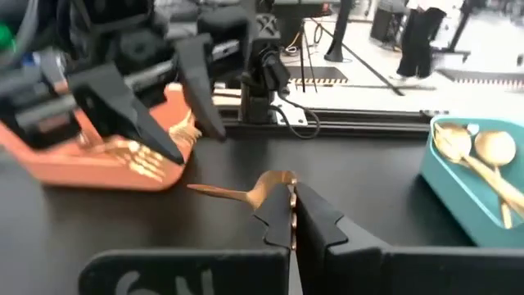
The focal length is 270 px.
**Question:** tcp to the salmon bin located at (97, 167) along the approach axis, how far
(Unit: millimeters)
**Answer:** About 173 millimeters.

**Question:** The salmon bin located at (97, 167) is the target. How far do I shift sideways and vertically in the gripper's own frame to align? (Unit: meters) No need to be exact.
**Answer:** Left: 0.20 meters, down: 0.07 meters.

